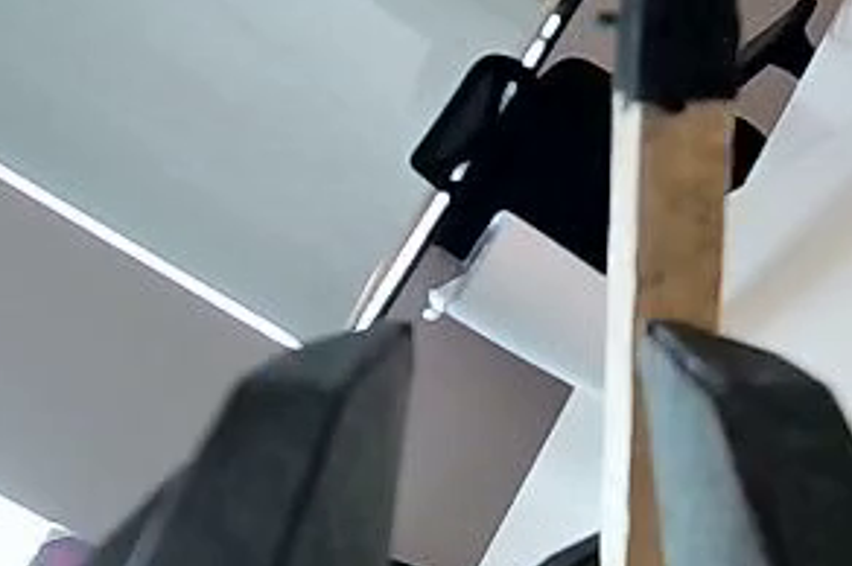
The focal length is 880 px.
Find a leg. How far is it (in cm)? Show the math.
Position in the image: (669, 246)
Edge pixels: (607, 263), (721, 268)
Span in the image = sqrt((721 - 607)^2 + (268 - 263)^2) = 114 px
Physical span: about 1.3 cm
Distance = focal length * physical span / span in the image = 880 * 1.3 / 114 = 10.0 cm
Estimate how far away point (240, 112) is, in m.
1.791
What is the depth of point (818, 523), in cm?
6.5
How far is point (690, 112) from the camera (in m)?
0.090
